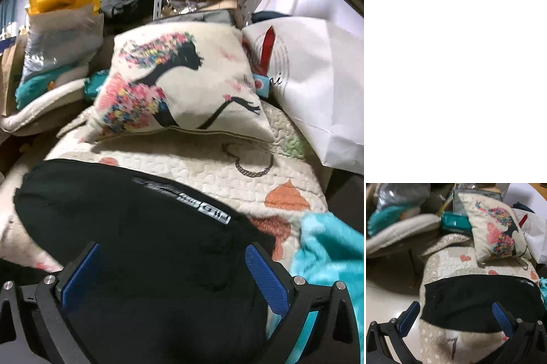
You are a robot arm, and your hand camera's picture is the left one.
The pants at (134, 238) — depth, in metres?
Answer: 0.211 metres
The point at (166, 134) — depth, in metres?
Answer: 0.367 metres
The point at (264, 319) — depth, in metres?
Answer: 0.149 metres
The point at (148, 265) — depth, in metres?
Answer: 0.194 metres
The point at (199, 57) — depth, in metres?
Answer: 0.272 metres
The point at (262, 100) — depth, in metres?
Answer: 0.396 metres
